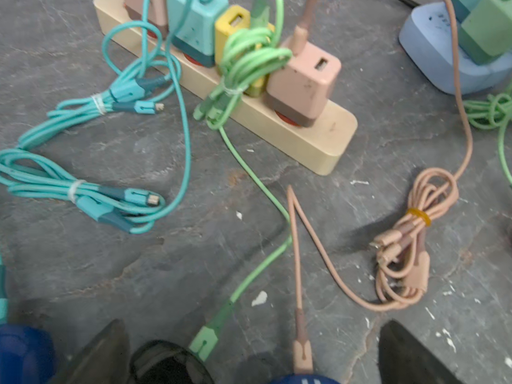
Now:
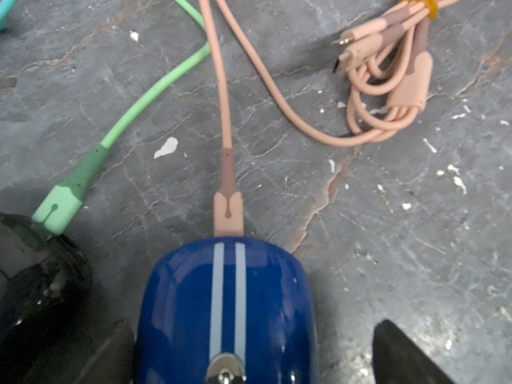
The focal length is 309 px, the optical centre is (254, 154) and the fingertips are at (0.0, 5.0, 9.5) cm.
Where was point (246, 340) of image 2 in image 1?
out of view
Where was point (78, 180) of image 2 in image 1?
[218, 324]
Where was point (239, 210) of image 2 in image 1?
[310, 353]
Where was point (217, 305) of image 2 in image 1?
out of view
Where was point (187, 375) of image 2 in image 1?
out of view
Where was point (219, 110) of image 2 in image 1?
[294, 276]
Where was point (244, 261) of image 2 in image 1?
out of view
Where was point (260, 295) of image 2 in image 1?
out of view
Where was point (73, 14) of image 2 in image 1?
[200, 196]
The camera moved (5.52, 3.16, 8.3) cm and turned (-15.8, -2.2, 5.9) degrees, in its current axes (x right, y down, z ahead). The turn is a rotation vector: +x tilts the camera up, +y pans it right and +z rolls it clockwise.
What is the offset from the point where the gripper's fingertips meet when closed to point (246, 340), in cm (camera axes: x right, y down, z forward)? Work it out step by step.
Match in image 1: out of view, so can't triangulate
Estimated depth: about 8.2 cm
Right of the camera: about -0.2 cm
Down from the camera: about 4.6 cm
Offset = (right, down, depth) - fingertips = (-0.2, 4.6, 8.2) - (0.0, 5.0, 9.5) = (-0.2, -0.4, -1.3) cm
Between the fingers? yes
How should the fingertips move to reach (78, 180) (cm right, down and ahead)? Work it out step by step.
Match in image 1: (218, 324)
Lens distortion: small
Without the rotation = (218, 324) rotated by (15.8, 2.2, -5.9) degrees = (245, 227)
Disparity in x = 245 - 78 = 167 px
Pixels from centre = 245 - 254 = -9 px
Depth = (focal length * move right - pixels from centre * move ahead) / disparity = (309 * 5.52 - (-9) * 8.3) / 167 = (1705.68 - (-74.7)) / 167 = 1780.38 / 167 = 10.7 cm
Right of the camera = (x - centre x) * depth / focal length = (78 - 254) * 10.7 / 309 = -6.1 cm
Down from the camera = (y - centre y) * depth / focal length = (180 - 154) * 10.7 / 309 = 0.9 cm
Offset = (right, down, depth) - fingertips = (-6.1, 0.9, 10.7) - (0.0, 5.0, 9.5) = (-6.1, -4.1, 1.2) cm
Between the fingers? no
